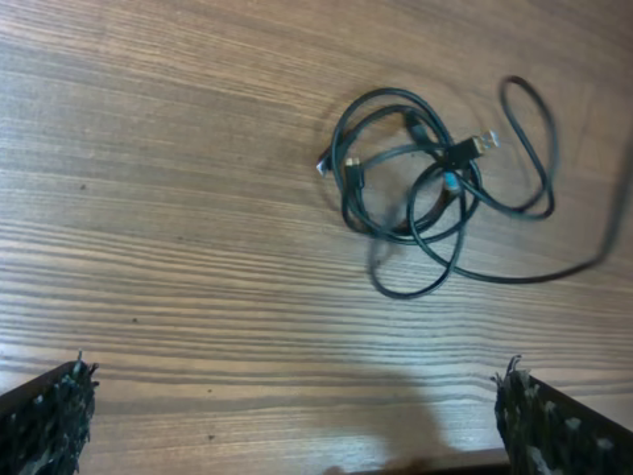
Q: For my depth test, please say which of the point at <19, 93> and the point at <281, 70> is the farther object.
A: The point at <281, 70> is more distant.
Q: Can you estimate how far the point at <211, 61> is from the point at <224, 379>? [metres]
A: 0.262 metres
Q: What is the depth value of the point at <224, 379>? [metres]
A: The point at <224, 379> sits about 0.369 metres away.
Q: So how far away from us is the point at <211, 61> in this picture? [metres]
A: It's about 0.326 metres away.
